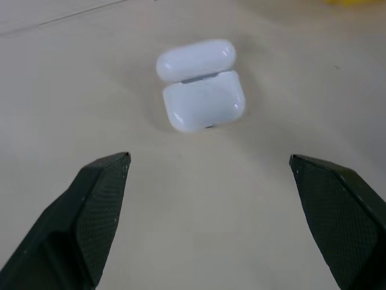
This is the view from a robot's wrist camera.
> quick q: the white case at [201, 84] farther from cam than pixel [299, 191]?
yep
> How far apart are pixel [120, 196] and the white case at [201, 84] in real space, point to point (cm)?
10.9 centimeters
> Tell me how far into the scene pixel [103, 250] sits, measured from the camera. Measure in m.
0.071 meters
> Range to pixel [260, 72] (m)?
0.171 meters
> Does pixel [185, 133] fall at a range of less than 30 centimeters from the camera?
yep
